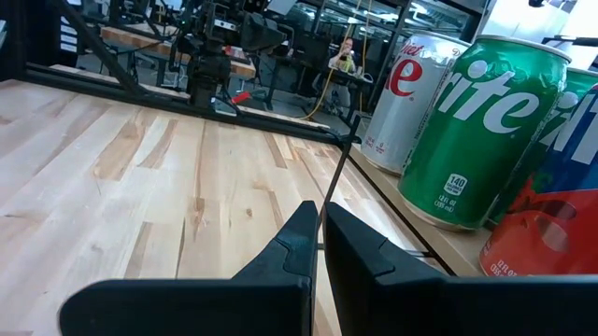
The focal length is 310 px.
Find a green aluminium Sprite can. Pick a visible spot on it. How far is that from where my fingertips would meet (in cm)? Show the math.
Where the fingertips would meet: at (326, 217), depth: about 10.9 cm
Green aluminium Sprite can: at (503, 85), depth: about 17.6 cm
Forward = object depth - fingertip depth = 17.6 - 10.9 = 6.7 cm
Right of the fingertips: about 11.0 cm
Down from the fingertips: about -6.5 cm
Distance = sqrt(forward^2 + right^2 + down^2) = sqrt(6.7^2 + 11.0^2 + (-6.5)^2) = 14.4 cm
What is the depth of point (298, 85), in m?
4.299
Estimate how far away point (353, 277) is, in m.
0.069
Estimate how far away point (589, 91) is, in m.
0.142
